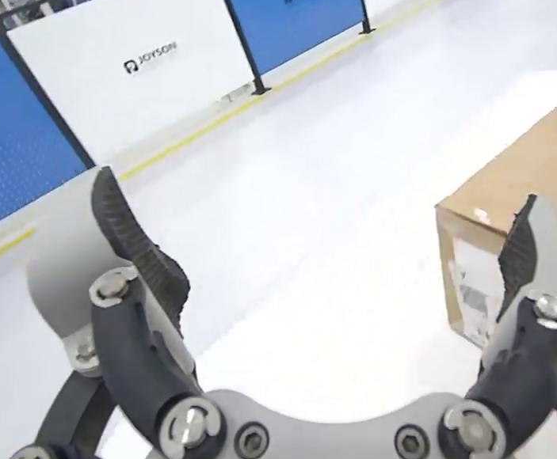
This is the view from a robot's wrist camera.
ok so the spot at (193, 248) and the spot at (14, 449), which one is further away from the camera in this shot
Reply in plain English.
Answer:
In this photo, of the spot at (193, 248) and the spot at (14, 449), the more distant one is the spot at (193, 248).
Given 600 cm, is the spot at (120, 33) nearer the camera than that? Answer yes or no.
Answer:
Yes.
Which is the more distant of the spot at (150, 141) and the spot at (465, 96)? Reply in plain English.
Answer:
Of the spot at (150, 141) and the spot at (465, 96), the one sitting further away is the spot at (150, 141).
The spot at (134, 47) — depth? Reply in plain English.
Answer:
The estimated depth of the spot at (134, 47) from the camera is 253 cm.
Report the depth value at the spot at (37, 92). Reply in plain English.
Answer:
Judging by eye, the spot at (37, 92) is 232 cm from the camera.
